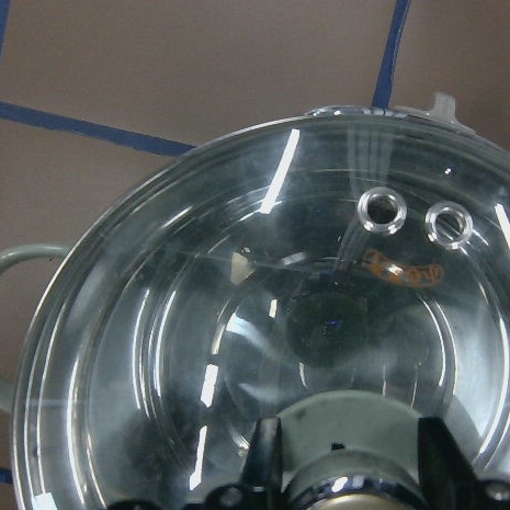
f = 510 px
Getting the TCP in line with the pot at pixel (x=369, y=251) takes 14 millimeters right and 55 millimeters up.
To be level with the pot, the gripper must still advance 80 millimeters.
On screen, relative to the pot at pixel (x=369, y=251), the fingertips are lower.
